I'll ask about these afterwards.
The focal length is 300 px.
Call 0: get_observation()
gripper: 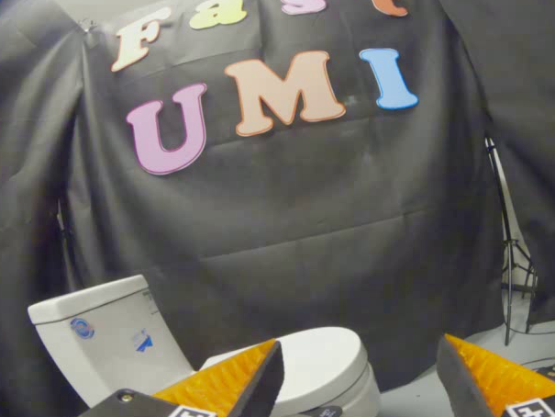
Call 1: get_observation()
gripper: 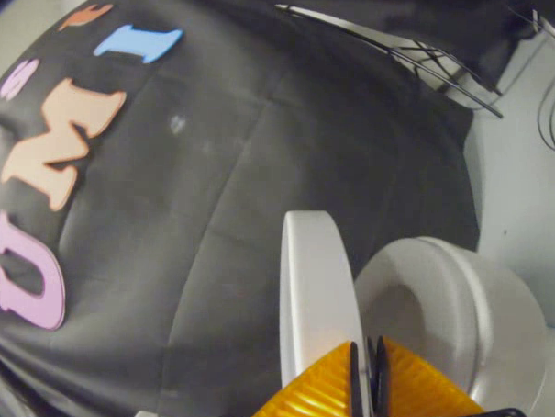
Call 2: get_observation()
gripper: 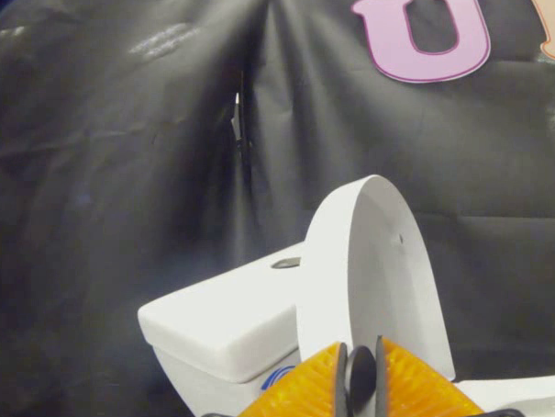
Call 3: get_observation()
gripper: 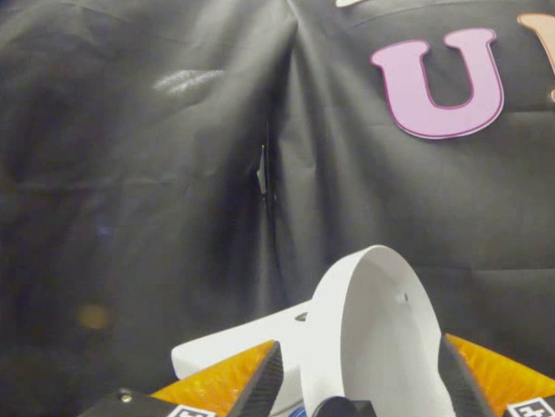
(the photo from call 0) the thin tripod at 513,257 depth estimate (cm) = 90.8
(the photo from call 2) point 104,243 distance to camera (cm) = 47.0
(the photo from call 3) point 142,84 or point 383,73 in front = point 142,84
